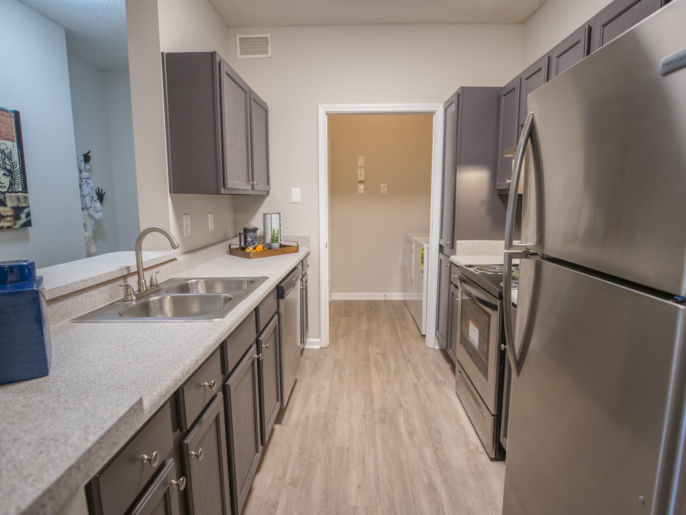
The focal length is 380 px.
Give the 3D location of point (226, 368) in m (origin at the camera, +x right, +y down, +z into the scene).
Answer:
(-0.40, 0.38, 1.29)

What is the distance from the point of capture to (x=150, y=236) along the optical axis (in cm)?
213

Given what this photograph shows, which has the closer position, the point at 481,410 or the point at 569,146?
the point at 569,146

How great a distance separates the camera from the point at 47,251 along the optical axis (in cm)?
312

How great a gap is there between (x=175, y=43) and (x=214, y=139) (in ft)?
2.08

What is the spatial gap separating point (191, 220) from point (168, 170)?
1.29 feet

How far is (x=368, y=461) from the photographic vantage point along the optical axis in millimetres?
1908

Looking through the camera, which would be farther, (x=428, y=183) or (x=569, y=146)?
(x=428, y=183)

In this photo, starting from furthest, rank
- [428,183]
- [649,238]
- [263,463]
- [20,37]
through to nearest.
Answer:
[428,183]
[20,37]
[263,463]
[649,238]

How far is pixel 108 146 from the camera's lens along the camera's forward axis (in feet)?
14.8

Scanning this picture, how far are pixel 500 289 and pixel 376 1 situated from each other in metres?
2.23

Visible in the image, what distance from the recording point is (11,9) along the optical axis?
9.20 feet

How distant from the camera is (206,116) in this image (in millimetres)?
2013

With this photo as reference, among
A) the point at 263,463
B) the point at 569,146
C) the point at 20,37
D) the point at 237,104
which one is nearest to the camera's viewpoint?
the point at 569,146

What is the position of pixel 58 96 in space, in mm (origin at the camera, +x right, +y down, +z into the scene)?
(-2419, -1369, 3251)

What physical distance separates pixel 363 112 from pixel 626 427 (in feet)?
9.36

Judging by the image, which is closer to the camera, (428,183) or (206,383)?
(206,383)

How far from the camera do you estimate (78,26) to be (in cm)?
330

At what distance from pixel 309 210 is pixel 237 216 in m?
0.62

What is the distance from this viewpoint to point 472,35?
302 centimetres

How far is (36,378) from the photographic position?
826 mm

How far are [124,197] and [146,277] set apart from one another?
3504 millimetres

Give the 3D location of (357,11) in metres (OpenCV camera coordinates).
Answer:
(0.11, -1.83, 2.82)
